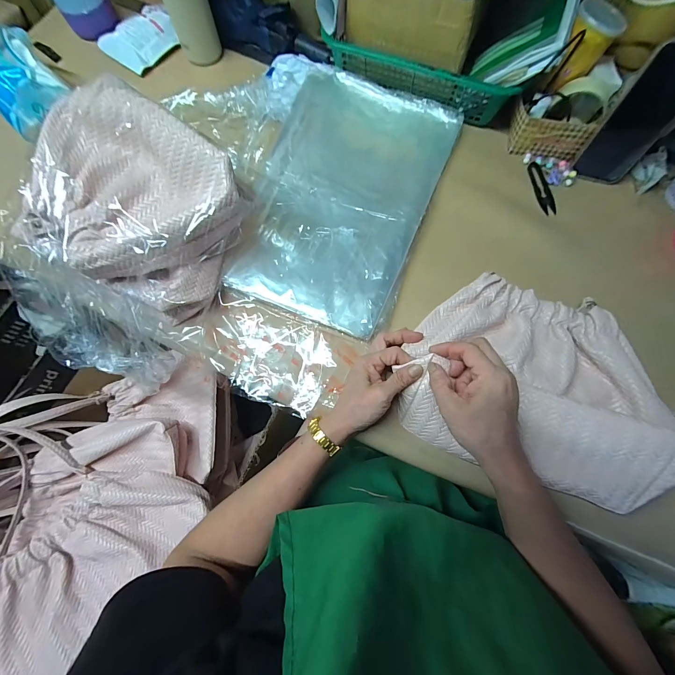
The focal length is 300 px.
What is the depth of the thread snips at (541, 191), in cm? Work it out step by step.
Edge pixels: (531, 161), (551, 214)
Physical size ≈ 9.3 cm
Size in pixels = √((551 − 531)² + (214 − 161)²) = 57 px
Distance = focal length × physical size ÷ size in pixels = 300 × 9.3 ÷ 57 = 48.9 cm
